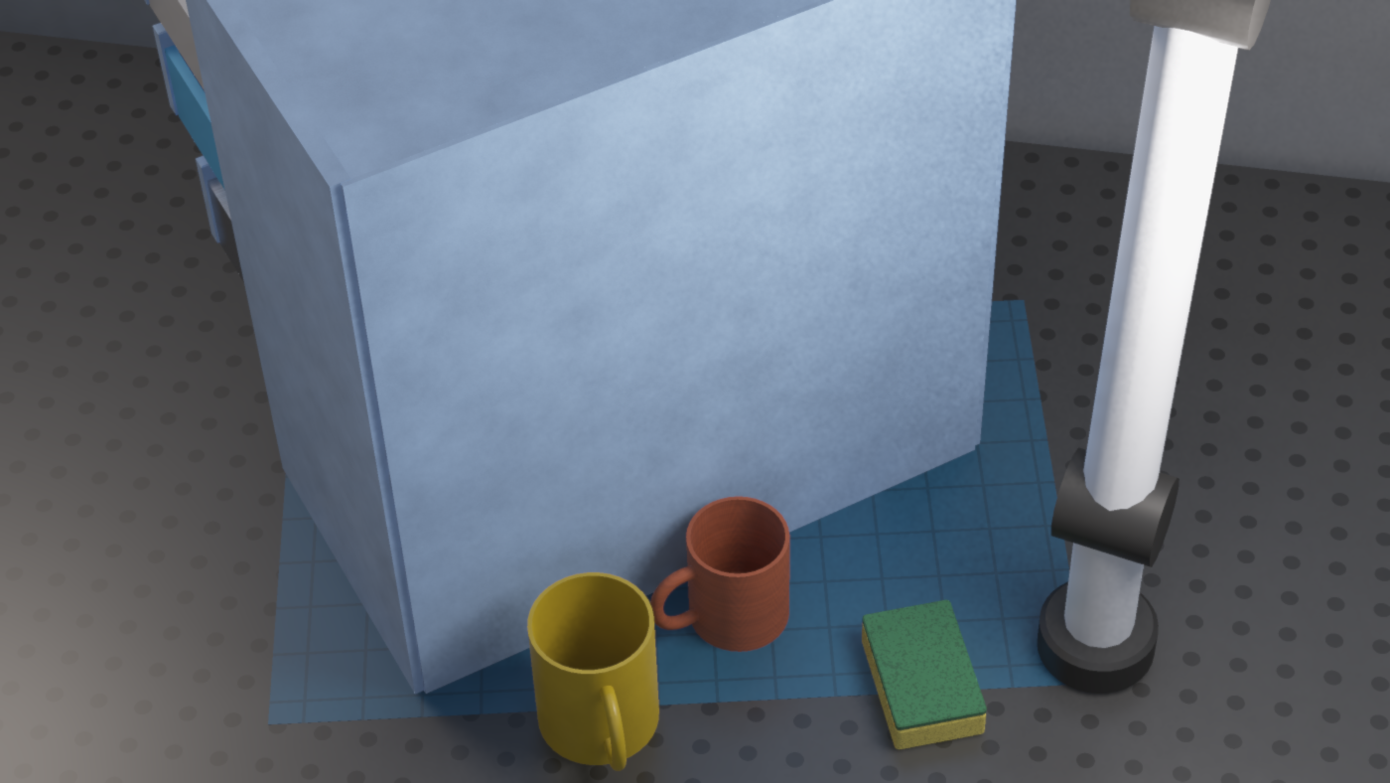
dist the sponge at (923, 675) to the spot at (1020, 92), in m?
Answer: 0.67 m
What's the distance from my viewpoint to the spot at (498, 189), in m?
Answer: 1.71 m
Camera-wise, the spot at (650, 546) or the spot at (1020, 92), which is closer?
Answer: The spot at (650, 546)
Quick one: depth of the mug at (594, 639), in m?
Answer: 2.01 m
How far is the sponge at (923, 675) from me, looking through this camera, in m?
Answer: 1.99 m
